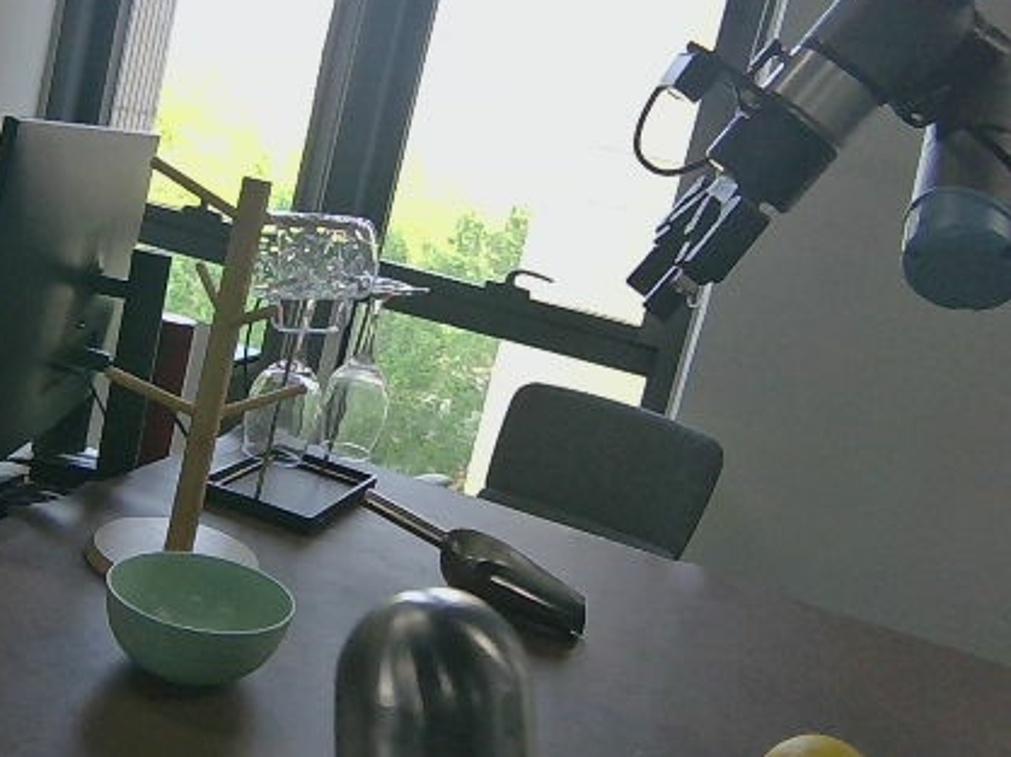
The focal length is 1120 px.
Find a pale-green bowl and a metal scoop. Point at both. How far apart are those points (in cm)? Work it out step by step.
Pale-green bowl: at (192, 603), depth ≈ 83.8 cm
Metal scoop: at (482, 567), depth ≈ 102.0 cm
Offset across the image ≈ 23.7 cm
Depth offset = 102.0 − 83.8 = 18.2 cm
Total distance = √(offset across the image² + depth offset²) = √(23.7² + 18.2²) = 29.9 cm
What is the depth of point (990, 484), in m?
2.146
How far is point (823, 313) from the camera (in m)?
2.229
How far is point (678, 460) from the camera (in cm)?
217.5
